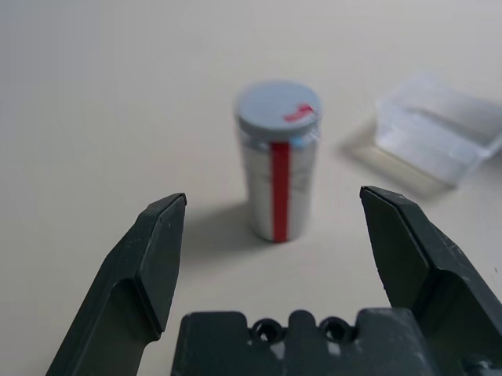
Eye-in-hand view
I'd like to know the width of the grey cap. Measure in inches. Return JSON.
=> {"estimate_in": 2}
